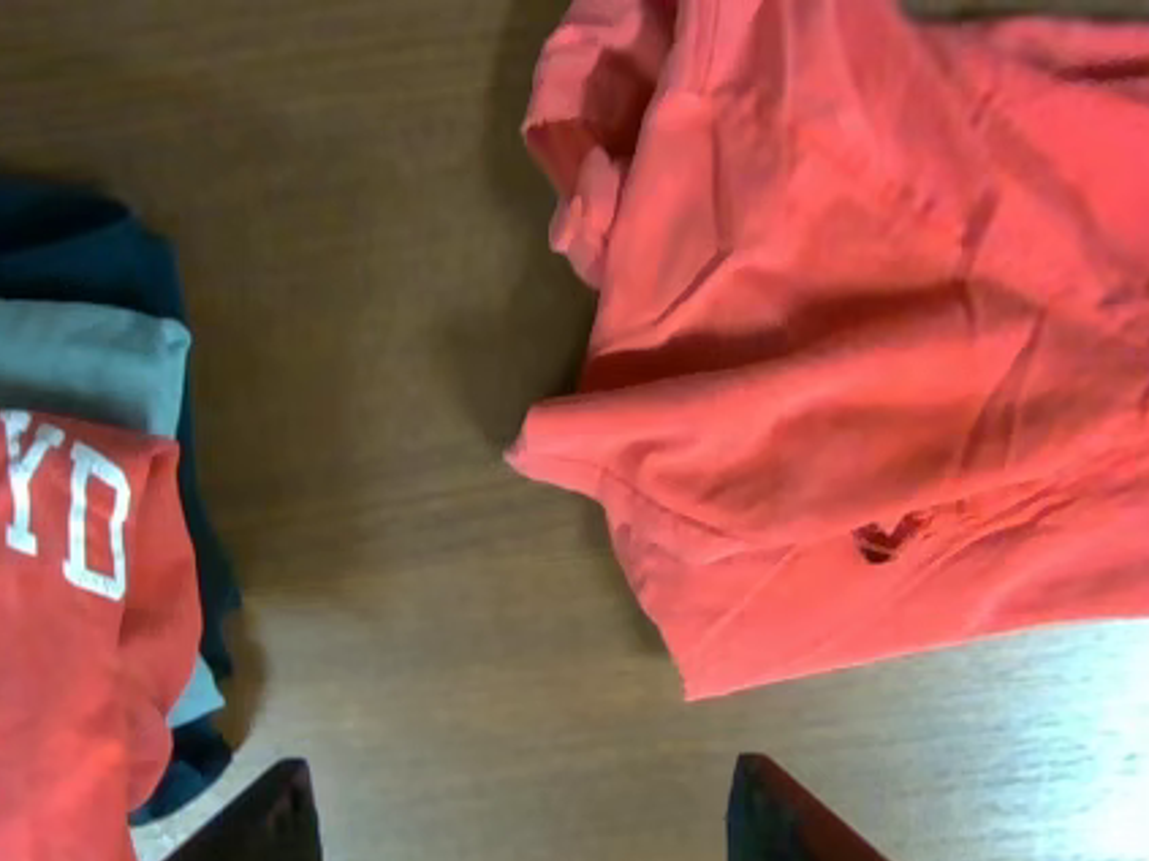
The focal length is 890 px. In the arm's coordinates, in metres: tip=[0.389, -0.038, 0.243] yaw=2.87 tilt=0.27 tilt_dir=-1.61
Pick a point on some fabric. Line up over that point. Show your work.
Fabric: at (981, 403)
Spot straight below the gripper: (566, 459)
Gap right in the picture ≈ 0.154 m
Gap up in the picture ≈ 0.022 m
Picture right, in the arm's axes = (cos(yaw), sin(yaw)) = (cos(2.87), sin(2.87)) = (-0.963, 0.268)
Picture up, in the arm's axes = (-sin(yaw), cos(yaw)) = (-0.268, -0.963)
Move = gap right × picture right + gap up × picture up = 0.154 × (-0.963, 0.268) + 0.022 × (-0.268, -0.963) = (-0.154, 0.020) m
Target = tip + move = (0.389, -0.038) + (-0.154, 0.020) = (0.235, -0.018) m
Length of the move = √((-0.154)² + 0.020²) = 0.155 m
Lined up before the move (within 0.02 m)? 0.155 ≥ 0.02, so no
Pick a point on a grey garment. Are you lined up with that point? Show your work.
Grey garment: at (66, 357)
Spot straight below the gripper: (566, 459)
Gap right in the picture ≈ -0.159 m
Gap up in the picture ≈ 0.037 m
Picture right, in the arm's axes = (cos(yaw), sin(yaw)) = (cos(2.87), sin(2.87)) = (-0.963, 0.268)
Picture up, in the arm's axes = (-sin(yaw), cos(yaw)) = (-0.268, -0.963)
Move = gap right × picture right + gap up × picture up = -0.159 × (-0.963, 0.268) + 0.037 × (-0.268, -0.963) = (0.143, -0.078) m
Target = tip + move = (0.389, -0.038) + (0.143, -0.078) = (0.532, -0.116) m
Length of the move = √(0.143² + (-0.078)²) = 0.163 m
Lined up (within 0.02 m)? 0.163 ≥ 0.02, so no
